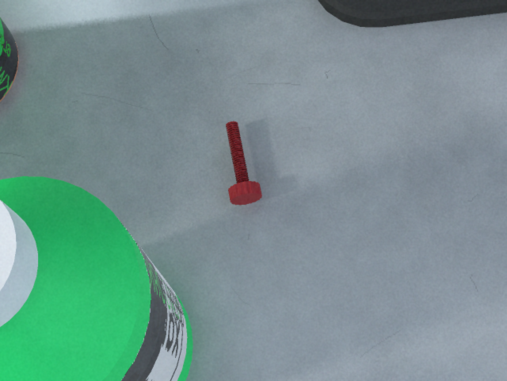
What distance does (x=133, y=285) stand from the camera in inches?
7.28

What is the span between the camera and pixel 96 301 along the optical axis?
6.89 inches

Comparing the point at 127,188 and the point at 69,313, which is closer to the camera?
the point at 69,313

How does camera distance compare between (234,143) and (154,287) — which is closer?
(154,287)

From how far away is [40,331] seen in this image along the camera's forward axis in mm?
166

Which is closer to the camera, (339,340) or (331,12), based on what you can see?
(339,340)

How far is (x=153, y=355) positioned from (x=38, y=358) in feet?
0.157

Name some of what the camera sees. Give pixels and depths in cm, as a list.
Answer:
- bolt (243, 185): 27.9 cm

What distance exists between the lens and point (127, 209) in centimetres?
29.2

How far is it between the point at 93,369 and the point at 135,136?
140 millimetres

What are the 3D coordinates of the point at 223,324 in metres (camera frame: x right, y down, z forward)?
(-0.011, 0.048, 0.275)

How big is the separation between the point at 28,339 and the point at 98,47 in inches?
7.00

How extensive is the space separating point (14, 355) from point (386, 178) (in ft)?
0.542

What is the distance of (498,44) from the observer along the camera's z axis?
30.5cm

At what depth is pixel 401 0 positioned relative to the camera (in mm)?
303

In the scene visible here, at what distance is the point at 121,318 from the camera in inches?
7.11

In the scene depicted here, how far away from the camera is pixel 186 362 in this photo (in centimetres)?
26.2

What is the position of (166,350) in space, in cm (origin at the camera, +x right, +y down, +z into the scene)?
(-2.6, 4.7, 22.5)
